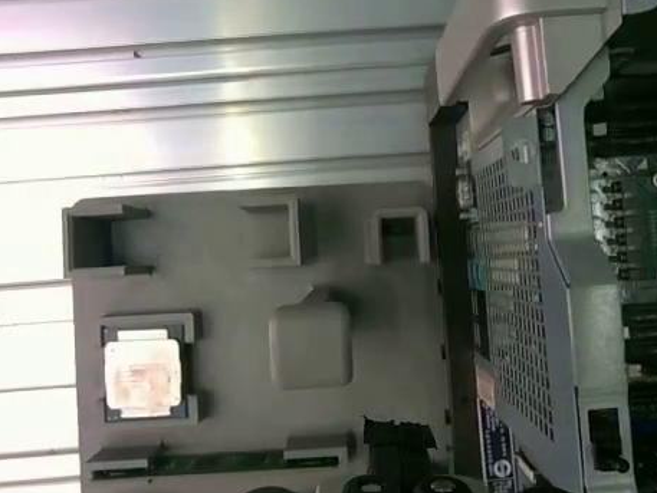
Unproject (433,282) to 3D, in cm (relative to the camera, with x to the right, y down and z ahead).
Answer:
(6.3, 2.1, 34.1)

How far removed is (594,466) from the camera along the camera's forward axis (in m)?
0.177

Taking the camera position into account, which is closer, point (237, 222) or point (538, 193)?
point (538, 193)

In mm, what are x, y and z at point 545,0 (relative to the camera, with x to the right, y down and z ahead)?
(71, -80, 178)

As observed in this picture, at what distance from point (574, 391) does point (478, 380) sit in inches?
5.89

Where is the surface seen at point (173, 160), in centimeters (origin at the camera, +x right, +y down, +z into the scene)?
(-9.4, -5.3, 35.2)

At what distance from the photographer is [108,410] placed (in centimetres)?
33.3

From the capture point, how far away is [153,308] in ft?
1.131

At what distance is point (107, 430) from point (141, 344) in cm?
5.9

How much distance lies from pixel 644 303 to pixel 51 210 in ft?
1.179

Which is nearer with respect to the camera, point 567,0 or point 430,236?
point 567,0

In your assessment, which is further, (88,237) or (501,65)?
(88,237)

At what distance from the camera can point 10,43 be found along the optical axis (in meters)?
0.356

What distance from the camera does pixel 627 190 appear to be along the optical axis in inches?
12.65

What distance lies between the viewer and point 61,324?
35.3 centimetres

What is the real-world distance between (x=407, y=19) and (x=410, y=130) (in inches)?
2.74

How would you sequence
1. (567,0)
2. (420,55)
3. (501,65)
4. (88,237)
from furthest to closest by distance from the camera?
1. (420,55)
2. (88,237)
3. (501,65)
4. (567,0)

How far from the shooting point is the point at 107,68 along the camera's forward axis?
35.5 centimetres

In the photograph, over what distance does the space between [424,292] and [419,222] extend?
0.056m

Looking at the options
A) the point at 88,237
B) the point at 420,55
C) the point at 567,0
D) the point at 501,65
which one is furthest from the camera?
the point at 420,55

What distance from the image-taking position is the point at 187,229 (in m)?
0.345

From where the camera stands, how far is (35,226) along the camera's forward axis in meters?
0.355

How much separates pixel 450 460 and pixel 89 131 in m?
0.295
